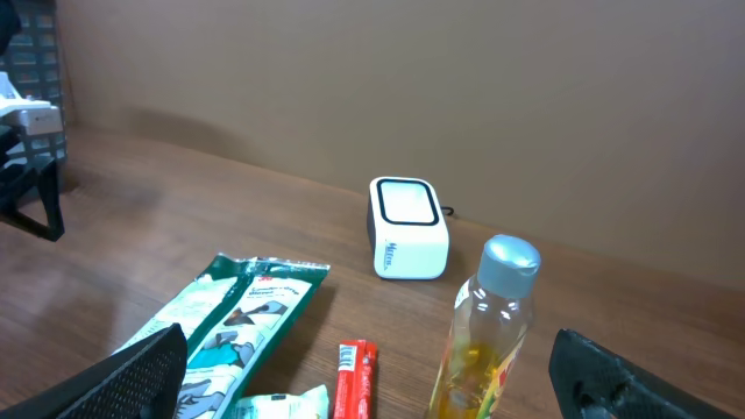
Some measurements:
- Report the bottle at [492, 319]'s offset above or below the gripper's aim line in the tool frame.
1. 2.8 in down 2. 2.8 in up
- 1. 2.8 in down
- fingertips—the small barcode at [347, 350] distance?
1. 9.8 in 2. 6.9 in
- 1. 9.8 in
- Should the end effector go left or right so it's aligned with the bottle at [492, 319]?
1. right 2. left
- 1. right
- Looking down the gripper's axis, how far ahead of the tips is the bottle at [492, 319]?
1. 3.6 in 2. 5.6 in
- 1. 3.6 in
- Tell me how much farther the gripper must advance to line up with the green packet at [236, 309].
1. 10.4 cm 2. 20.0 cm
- 2. 20.0 cm
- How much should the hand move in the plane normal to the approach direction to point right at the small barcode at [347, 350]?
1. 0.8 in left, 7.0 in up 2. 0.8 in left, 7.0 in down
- 2. 0.8 in left, 7.0 in down
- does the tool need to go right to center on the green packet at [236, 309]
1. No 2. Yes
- 1. No
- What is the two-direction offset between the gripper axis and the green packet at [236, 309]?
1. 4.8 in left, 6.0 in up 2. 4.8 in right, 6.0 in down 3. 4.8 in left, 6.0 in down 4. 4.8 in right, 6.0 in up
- 3. 4.8 in left, 6.0 in down
